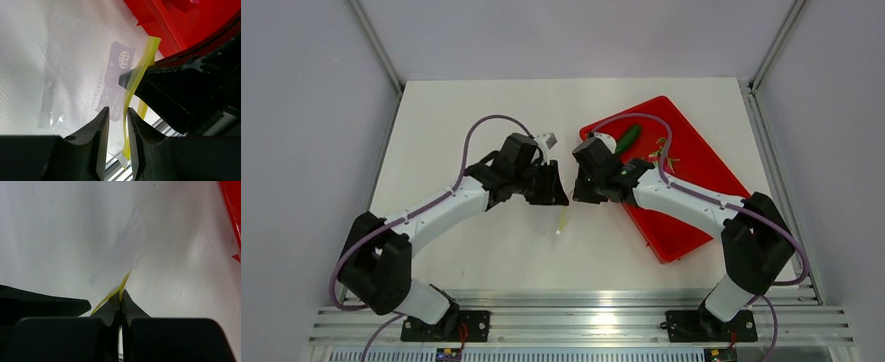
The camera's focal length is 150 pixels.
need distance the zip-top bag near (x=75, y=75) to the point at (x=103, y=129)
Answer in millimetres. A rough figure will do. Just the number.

154

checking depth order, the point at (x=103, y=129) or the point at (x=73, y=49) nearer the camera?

point at (x=103, y=129)

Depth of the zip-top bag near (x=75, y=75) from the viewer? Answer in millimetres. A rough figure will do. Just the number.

230

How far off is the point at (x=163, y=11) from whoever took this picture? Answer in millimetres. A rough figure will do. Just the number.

199

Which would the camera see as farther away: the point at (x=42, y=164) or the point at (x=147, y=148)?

point at (x=147, y=148)

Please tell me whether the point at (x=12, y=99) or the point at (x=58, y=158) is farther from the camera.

point at (x=12, y=99)

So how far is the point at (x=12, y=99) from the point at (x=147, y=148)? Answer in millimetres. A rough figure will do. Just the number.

208

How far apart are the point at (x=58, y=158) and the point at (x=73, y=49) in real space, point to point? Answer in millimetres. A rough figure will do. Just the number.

208

